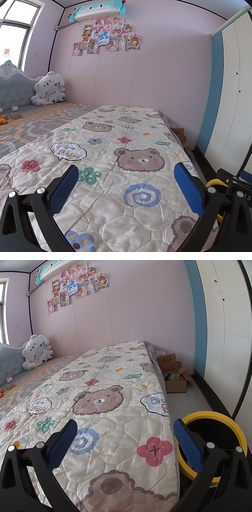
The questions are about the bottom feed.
Question: depth from camera for the bear quilt at (106,396)
Answer: 50.7 cm.

Question: depth from camera for the point at (159,322)
Answer: 144.5 cm.

Question: depth from camera for the point at (175,393)
Answer: 145.8 cm.

